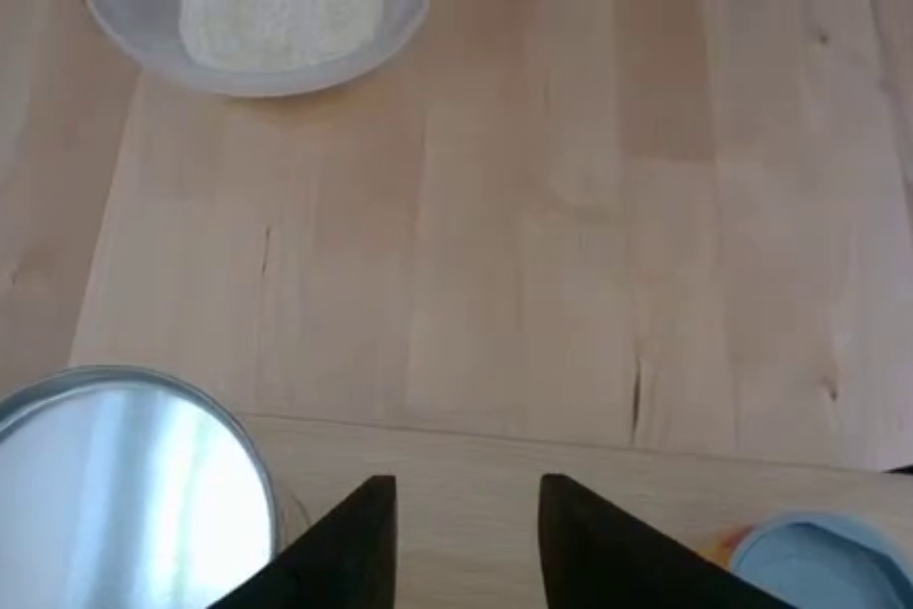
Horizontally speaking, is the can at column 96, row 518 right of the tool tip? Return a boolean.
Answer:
False
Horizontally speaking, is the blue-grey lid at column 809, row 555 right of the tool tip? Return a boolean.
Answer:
True
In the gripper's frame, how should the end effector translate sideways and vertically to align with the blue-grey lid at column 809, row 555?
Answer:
4.4 inches to the right and 2.4 inches down
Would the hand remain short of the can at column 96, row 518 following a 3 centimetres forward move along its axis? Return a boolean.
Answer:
False
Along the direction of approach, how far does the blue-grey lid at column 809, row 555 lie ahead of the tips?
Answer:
2.9 inches
